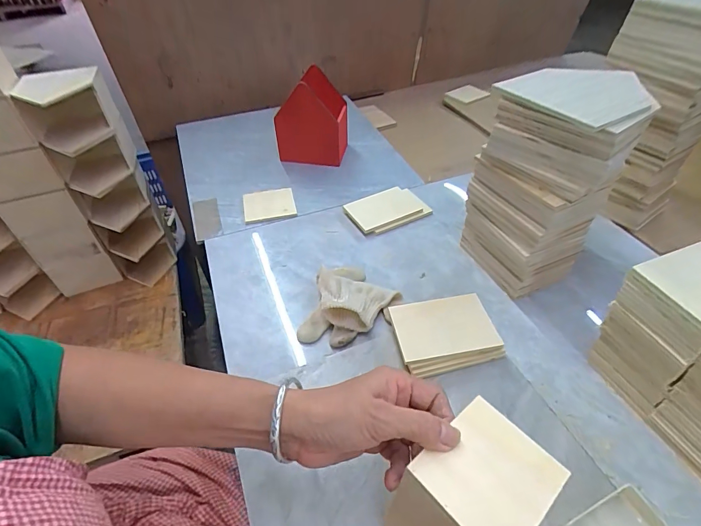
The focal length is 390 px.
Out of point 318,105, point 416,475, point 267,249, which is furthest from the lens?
point 318,105

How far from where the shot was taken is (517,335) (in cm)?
46.2

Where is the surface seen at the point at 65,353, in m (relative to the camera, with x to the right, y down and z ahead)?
(-0.219, 0.069, 0.298)

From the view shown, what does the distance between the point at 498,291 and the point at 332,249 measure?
23.5 centimetres

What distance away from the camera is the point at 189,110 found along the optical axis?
0.942 meters

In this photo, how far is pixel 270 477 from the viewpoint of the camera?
1.151ft

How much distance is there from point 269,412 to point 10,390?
163 mm

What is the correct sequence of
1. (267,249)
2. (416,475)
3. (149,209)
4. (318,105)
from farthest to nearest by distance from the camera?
(149,209) > (318,105) > (267,249) > (416,475)

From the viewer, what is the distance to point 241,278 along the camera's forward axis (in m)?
0.539

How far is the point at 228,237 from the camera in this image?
60.3cm

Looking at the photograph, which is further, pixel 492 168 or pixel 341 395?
pixel 492 168

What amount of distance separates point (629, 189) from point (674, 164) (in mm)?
71

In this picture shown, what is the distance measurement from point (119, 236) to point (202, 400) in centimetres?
68.7

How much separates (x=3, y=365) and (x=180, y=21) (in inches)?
29.04

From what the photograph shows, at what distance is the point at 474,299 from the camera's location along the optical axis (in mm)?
457

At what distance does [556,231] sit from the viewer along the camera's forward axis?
0.423m

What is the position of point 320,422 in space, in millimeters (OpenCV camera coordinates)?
(-20, 106, 258)

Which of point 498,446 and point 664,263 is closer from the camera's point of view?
point 498,446

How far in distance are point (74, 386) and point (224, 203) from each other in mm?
422

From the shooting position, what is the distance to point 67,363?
0.291m

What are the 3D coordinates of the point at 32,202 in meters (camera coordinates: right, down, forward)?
(-0.575, -0.109, 0.702)

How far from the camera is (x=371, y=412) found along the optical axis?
0.253 m

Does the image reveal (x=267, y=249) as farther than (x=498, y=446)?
Yes
